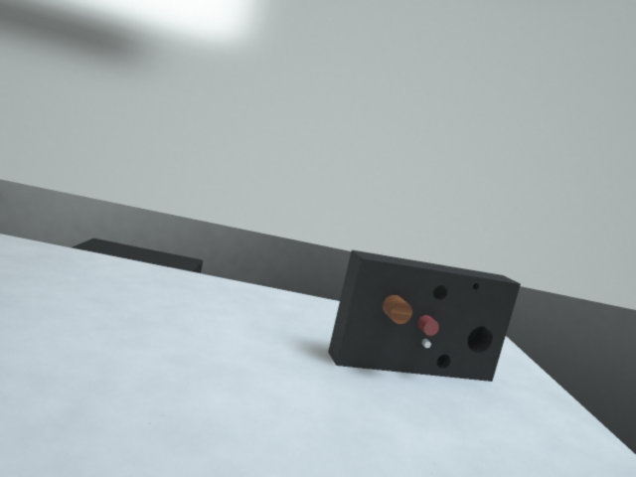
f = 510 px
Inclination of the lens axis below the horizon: 9 deg
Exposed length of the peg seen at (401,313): 0.8 in
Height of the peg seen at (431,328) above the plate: 0.5 in
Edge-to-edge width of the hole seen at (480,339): 1.0 in
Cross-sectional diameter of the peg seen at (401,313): 0.8 in
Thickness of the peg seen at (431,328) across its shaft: 0.6 in
